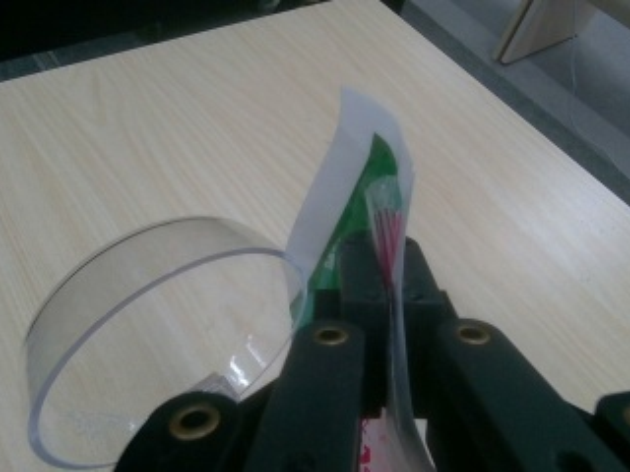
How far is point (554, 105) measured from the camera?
4.527 feet

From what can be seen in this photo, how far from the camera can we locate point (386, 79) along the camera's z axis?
43.4 cm

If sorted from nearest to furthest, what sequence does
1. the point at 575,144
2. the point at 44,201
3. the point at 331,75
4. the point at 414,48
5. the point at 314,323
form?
1. the point at 314,323
2. the point at 44,201
3. the point at 331,75
4. the point at 414,48
5. the point at 575,144

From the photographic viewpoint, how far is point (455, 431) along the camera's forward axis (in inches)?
2.37

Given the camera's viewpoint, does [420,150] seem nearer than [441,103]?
Yes

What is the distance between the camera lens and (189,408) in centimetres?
5.9

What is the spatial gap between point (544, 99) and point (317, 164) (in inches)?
52.83

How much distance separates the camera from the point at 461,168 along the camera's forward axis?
15.03 inches

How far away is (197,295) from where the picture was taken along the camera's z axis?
28.5 cm

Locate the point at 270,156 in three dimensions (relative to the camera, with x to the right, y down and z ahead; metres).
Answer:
(-0.036, -0.066, 0.359)

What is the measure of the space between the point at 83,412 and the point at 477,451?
250 mm

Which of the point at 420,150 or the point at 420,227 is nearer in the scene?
the point at 420,227

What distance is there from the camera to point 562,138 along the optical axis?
1301mm

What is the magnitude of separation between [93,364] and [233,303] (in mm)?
87

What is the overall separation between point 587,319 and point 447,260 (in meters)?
0.11

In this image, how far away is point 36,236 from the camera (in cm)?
29.4

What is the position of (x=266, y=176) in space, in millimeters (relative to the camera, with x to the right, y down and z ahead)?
(-38, -48, 346)
